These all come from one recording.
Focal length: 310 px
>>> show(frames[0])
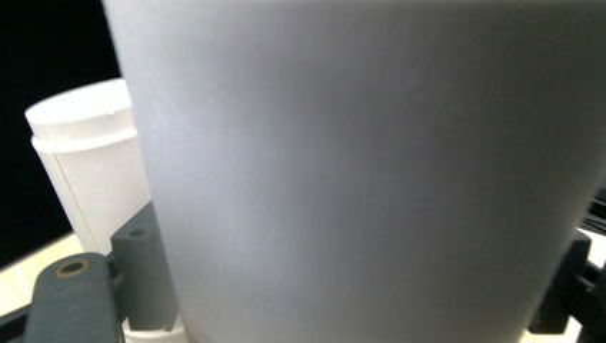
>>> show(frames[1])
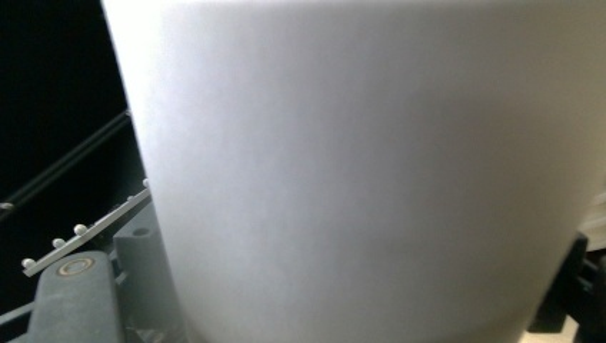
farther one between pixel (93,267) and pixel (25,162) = pixel (25,162)
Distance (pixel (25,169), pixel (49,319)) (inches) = 39
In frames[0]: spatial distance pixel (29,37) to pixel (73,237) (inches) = 23
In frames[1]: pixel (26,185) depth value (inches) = 31
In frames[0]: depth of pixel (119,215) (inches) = 5
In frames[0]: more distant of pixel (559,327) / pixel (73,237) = pixel (73,237)
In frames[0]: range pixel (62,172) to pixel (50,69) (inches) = 34
